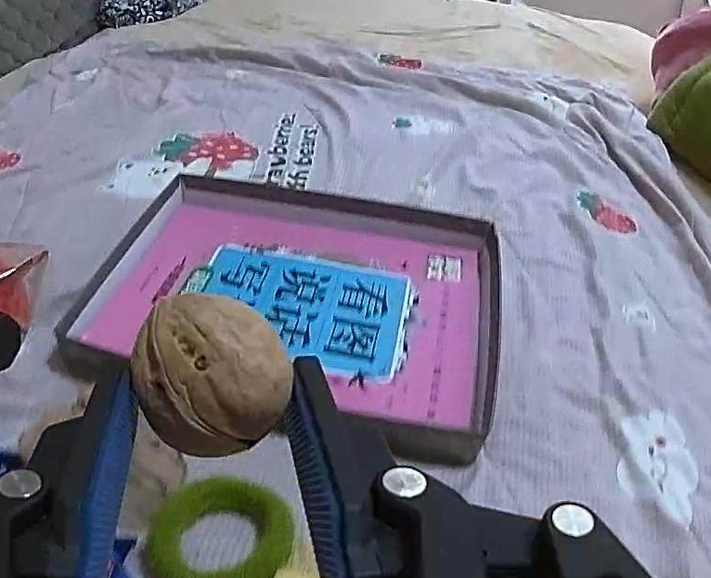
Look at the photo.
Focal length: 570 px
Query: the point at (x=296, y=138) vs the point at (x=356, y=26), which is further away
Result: The point at (x=356, y=26)
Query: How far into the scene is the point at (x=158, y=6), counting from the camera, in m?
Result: Roughly 1.150 m
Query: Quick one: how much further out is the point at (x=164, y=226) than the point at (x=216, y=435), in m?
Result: Roughly 0.395 m
